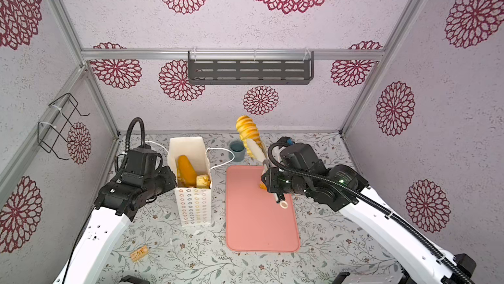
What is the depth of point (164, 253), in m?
0.856
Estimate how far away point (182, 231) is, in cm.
90.9
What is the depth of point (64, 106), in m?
0.823
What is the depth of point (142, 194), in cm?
52.0
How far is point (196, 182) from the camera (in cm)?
81.0
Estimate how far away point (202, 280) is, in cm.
80.4
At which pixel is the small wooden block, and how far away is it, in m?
(141, 251), 0.847 m
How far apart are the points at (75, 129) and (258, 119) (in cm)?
82.5
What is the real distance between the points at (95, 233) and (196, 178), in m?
0.405
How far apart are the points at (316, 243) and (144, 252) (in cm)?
61.7
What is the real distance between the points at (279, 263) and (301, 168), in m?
0.475
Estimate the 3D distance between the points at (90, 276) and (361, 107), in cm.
121.9
